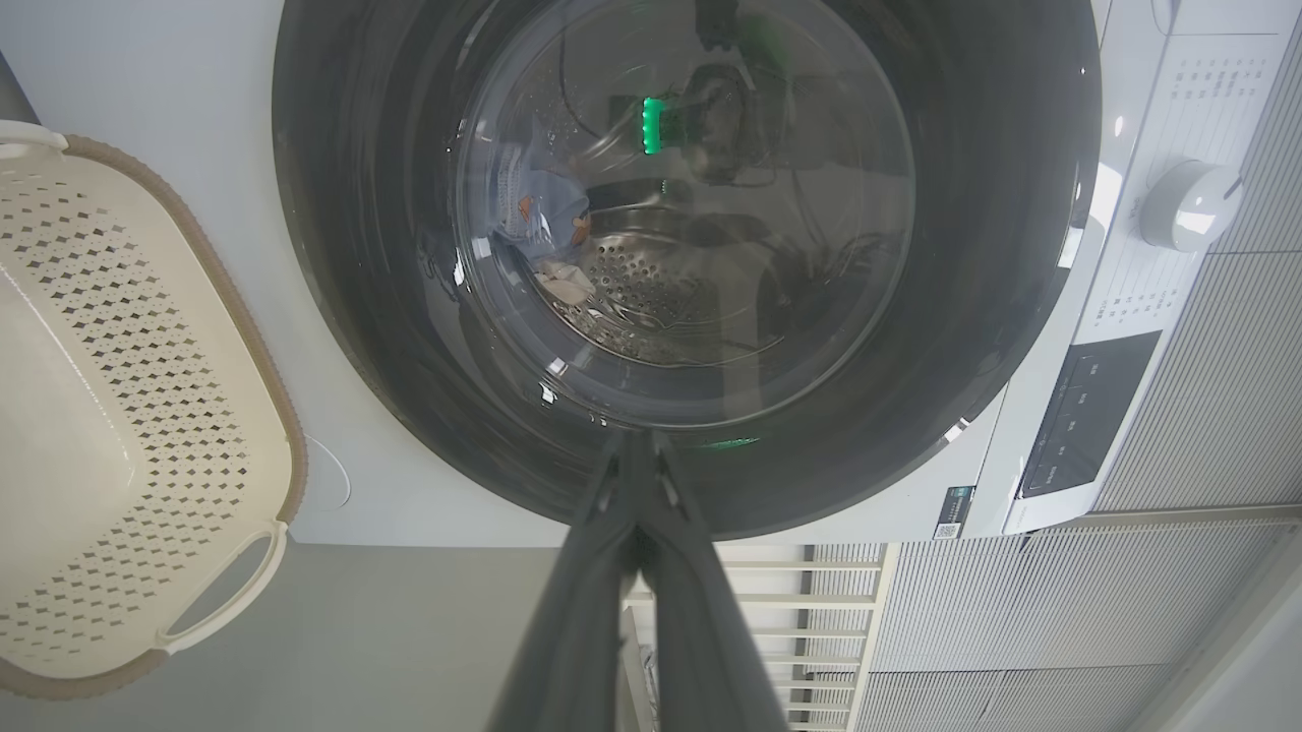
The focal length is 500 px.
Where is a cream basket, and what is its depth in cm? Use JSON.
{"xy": [112, 428], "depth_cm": 36.5}
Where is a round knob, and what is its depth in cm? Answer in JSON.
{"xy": [1185, 203], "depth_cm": 27.0}
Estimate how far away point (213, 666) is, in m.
0.424
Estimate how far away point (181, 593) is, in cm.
31.0
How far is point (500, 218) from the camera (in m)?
0.345
